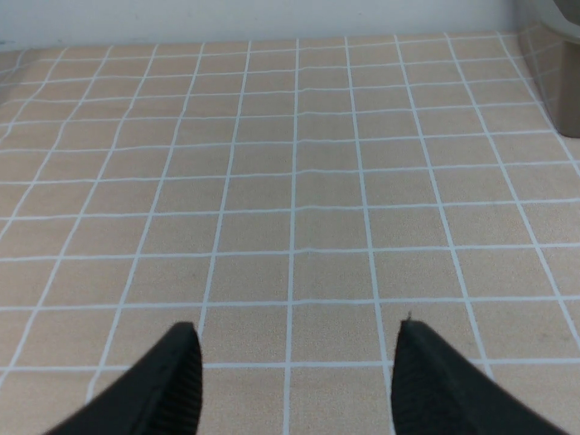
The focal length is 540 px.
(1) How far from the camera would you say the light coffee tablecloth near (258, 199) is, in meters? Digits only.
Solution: 0.370
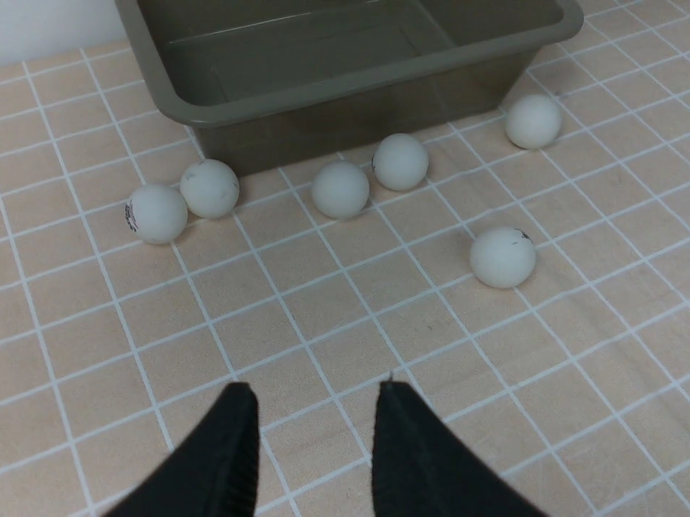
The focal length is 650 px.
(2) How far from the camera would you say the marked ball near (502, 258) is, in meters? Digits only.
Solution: 0.407
